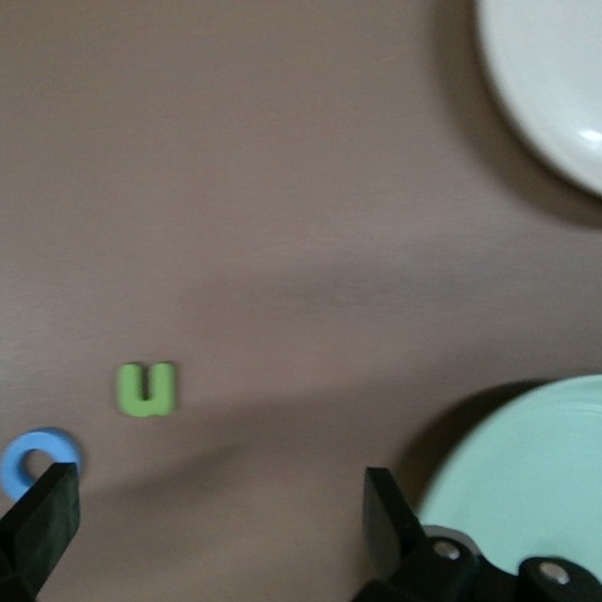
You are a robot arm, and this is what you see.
Q1. How far in the gripper's pointing direction does the plate at pixel (565, 62) lie beyond the fingertips?
A1. 10.4 cm.

Q2. Tell me which way, left or right, the TCP should go for the plate at pixel (565, 62).
A2. Right.

Q3. Robot, how far up or down in your own frame do you need to shift to line up with the plate at pixel (565, 62)?
A3. Up: 18.2 cm.

